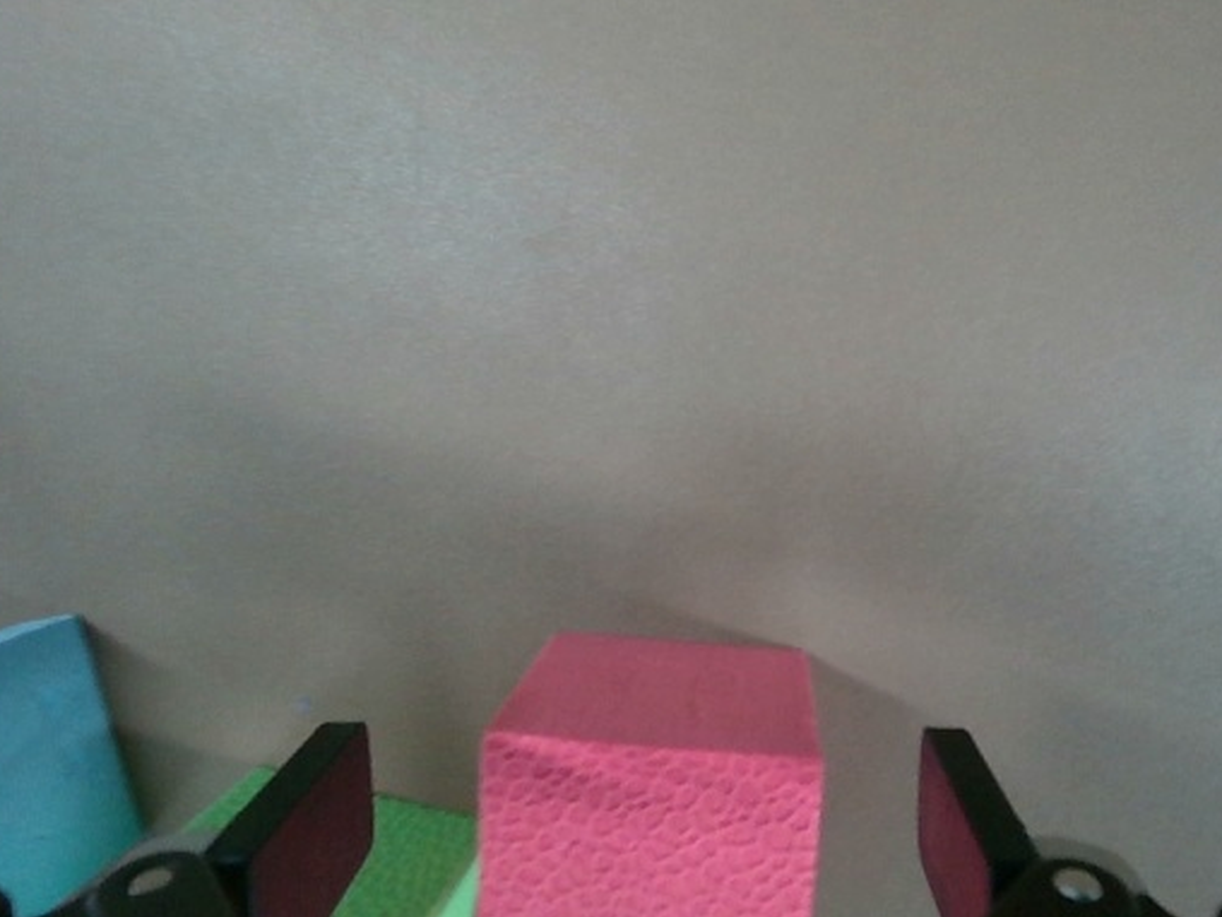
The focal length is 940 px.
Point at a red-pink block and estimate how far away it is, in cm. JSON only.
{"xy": [650, 766], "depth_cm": 16.1}
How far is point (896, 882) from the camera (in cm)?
22.2
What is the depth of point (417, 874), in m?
0.20
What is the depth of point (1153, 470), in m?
0.21
